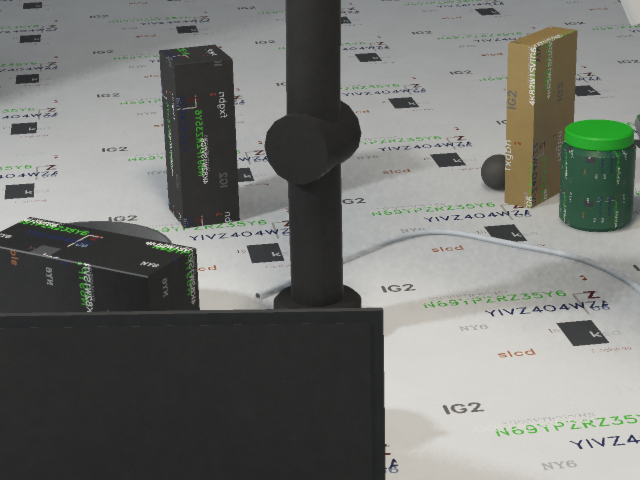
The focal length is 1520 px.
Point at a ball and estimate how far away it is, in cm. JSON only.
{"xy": [494, 172], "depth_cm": 179.3}
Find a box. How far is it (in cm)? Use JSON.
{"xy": [200, 135], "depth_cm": 168.8}
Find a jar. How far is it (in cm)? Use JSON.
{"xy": [597, 175], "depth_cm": 165.0}
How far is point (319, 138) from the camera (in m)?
1.341
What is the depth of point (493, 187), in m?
1.805
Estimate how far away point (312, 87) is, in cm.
134.2
